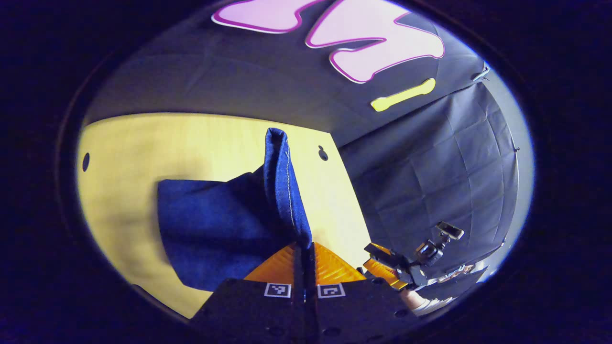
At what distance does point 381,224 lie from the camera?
3.305 feet

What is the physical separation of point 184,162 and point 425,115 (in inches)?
42.05

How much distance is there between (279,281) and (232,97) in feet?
1.084

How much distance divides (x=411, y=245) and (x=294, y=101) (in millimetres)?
1397

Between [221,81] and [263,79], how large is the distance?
0.076 m

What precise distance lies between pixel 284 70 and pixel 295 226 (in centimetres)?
26.7

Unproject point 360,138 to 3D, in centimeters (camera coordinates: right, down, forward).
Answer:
(33.6, -25.2, 87.5)

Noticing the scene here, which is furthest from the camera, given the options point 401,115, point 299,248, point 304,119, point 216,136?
point 401,115

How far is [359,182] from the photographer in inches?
39.26

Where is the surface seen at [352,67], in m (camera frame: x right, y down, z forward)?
(0.088, -0.233, 0.215)

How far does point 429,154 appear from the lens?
745 millimetres

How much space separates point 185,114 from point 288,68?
0.263 meters

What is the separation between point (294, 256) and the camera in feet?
0.344

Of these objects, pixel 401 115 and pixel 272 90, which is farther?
pixel 401 115

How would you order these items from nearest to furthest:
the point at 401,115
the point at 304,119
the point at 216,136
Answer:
the point at 216,136 → the point at 304,119 → the point at 401,115

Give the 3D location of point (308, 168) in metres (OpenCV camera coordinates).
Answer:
(0.008, -0.023, 0.508)

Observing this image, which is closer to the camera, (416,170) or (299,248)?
(299,248)

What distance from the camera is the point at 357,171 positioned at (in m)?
0.981

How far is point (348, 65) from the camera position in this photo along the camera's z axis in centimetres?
20.8

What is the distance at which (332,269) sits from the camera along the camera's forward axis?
0.088m

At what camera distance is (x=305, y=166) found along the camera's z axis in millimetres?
500

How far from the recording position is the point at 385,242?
3.362 ft

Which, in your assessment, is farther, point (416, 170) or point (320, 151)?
point (416, 170)
